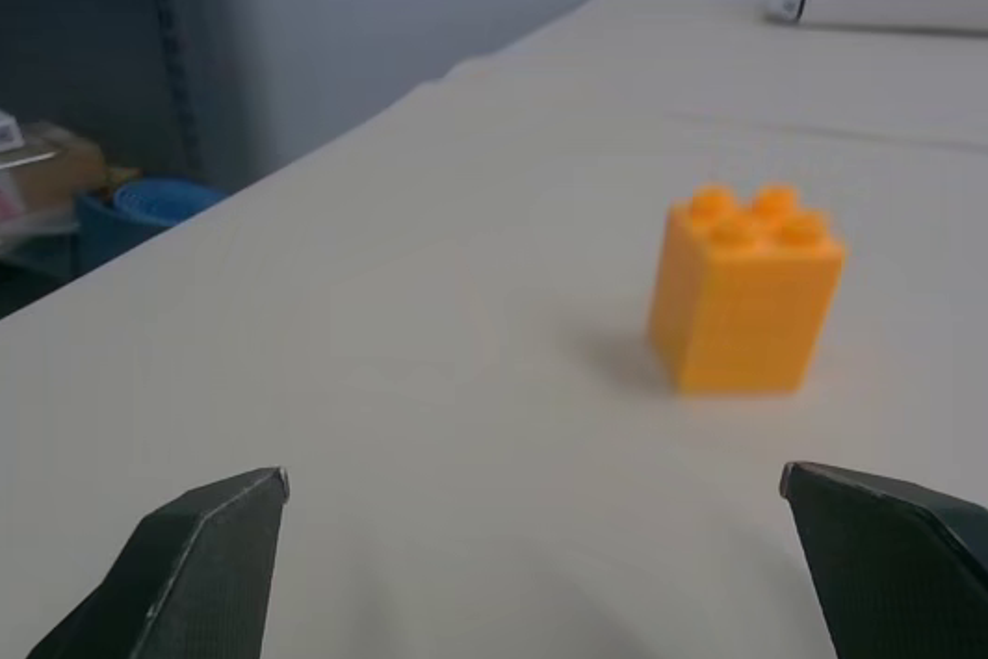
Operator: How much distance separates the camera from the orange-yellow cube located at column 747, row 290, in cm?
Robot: 16.9
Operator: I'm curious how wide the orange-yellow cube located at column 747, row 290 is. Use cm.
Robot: 4.3
